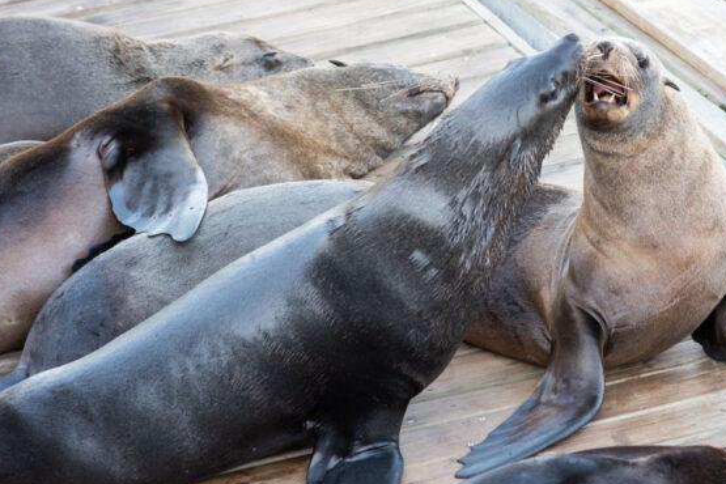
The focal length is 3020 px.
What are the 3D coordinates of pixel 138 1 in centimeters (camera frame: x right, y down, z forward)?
(-85, -90, 1137)

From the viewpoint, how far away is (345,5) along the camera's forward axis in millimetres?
11134

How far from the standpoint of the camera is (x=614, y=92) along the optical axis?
22.1 ft

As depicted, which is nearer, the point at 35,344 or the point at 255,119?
the point at 35,344

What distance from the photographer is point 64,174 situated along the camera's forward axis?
7.94m

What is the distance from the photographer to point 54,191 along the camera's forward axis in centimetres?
790

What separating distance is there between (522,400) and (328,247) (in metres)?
0.77

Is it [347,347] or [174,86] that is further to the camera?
[174,86]

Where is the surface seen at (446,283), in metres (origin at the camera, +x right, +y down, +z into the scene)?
(0.18, 0.09, 6.55)

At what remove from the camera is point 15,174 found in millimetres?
7947

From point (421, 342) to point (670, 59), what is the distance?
396 centimetres

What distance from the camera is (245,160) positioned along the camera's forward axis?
8446mm

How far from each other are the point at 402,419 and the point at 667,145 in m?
0.94

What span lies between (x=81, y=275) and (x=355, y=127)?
2042 millimetres

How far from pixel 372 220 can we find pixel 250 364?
45 centimetres

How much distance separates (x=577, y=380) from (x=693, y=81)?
343 cm

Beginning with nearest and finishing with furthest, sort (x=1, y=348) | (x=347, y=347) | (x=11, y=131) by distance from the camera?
(x=347, y=347) → (x=1, y=348) → (x=11, y=131)

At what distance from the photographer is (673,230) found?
7.04 m

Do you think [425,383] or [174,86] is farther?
[174,86]

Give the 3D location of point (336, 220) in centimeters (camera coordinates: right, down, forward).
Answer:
(-6, -5, 670)

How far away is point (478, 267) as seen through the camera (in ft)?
21.7

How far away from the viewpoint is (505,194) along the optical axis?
6.61 meters

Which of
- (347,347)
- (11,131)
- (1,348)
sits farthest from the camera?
(11,131)
